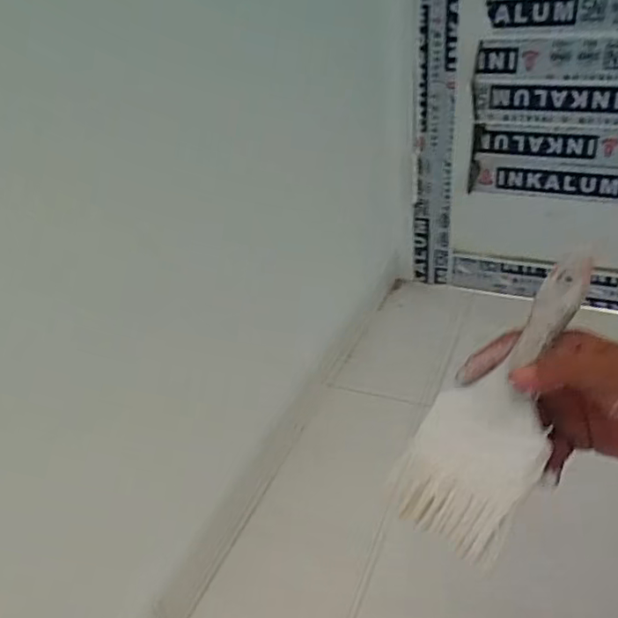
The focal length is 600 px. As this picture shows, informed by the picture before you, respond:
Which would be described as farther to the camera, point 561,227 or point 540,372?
point 561,227

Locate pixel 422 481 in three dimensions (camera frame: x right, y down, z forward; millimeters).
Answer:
(70, 107, 371)

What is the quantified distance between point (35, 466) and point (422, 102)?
881mm

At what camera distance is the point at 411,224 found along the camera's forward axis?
1302 mm

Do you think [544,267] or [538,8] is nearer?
[538,8]

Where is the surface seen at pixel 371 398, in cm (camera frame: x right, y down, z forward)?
(10.8, 15.6, 104.6)

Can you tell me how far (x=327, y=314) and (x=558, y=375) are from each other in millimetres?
1040

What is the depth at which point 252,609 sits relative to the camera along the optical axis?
0.768 meters

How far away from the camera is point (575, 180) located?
1105 millimetres

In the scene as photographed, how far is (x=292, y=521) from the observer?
88.1 cm

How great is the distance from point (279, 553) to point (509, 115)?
0.848m

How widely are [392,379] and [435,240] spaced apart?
36.0cm

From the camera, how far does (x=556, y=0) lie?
0.979m

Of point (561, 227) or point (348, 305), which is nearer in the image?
point (561, 227)

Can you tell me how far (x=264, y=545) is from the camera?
0.854 metres

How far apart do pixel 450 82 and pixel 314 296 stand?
0.534 metres

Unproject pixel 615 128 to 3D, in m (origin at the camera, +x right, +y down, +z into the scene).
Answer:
(0.530, -0.311, 1.035)

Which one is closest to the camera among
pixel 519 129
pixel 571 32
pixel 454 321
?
pixel 571 32

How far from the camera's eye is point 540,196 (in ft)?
3.751

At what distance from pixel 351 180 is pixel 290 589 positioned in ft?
2.526

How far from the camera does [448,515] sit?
360mm

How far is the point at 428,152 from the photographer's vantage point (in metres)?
1.172

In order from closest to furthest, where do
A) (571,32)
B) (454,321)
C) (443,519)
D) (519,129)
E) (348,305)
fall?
(443,519) → (571,32) → (519,129) → (454,321) → (348,305)
